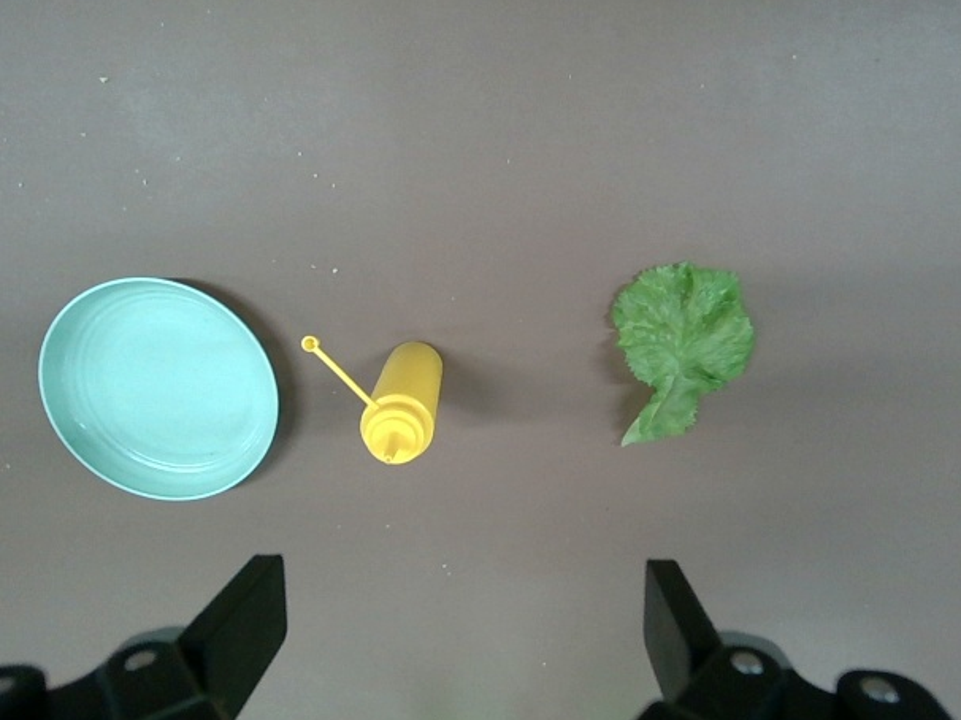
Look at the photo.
How much should the hand move in the plane perpendicular to the gripper's axis to point right at the lettuce leaf located at (685, 332) (mm)?
Answer: right 160mm and up 34mm
Am I, at my fingertips, closer than 500mm to the yellow bottle located at (400, 417)? True or false?
Answer: true
In the approach direction, what's the distance between the fingertips and the lettuce leaf located at (685, 332) (mm)?
Answer: 355mm
